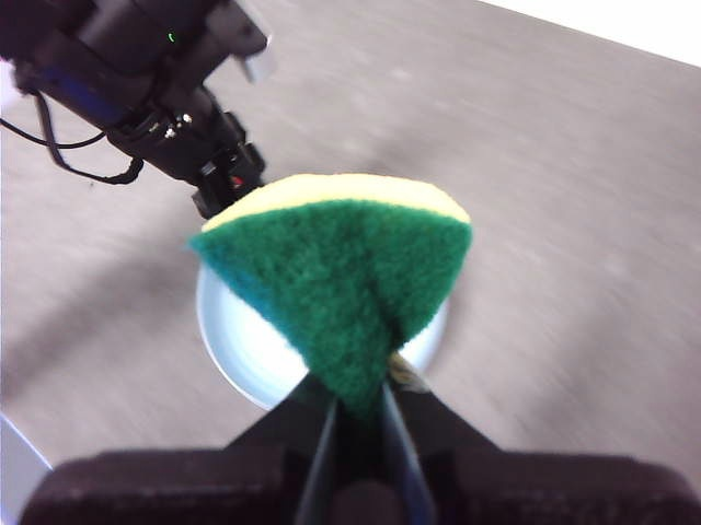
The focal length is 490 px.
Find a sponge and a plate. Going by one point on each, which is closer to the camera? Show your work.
Sponge: pixel (341, 275), depth ≈ 9.5 cm
Plate: pixel (246, 340), depth ≈ 45.4 cm
Depths: 9.5 < 45.4
Closer: sponge
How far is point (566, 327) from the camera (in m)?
0.447
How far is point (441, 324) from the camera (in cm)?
45.9
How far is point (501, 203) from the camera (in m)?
0.528
